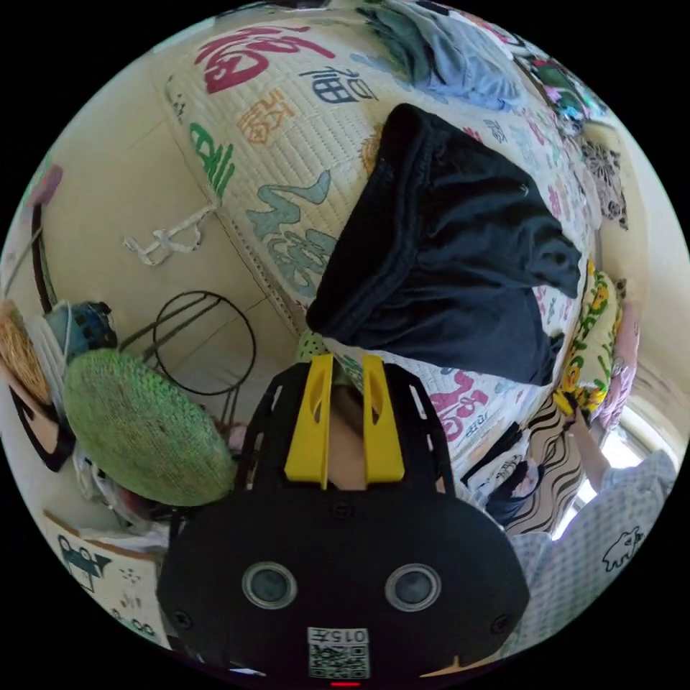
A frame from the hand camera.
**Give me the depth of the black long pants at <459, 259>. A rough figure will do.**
200 mm

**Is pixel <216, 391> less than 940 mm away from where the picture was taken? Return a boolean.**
true

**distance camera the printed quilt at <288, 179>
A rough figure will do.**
137 mm

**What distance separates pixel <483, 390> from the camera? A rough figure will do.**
328 mm

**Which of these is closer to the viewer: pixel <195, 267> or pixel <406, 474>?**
pixel <406, 474>

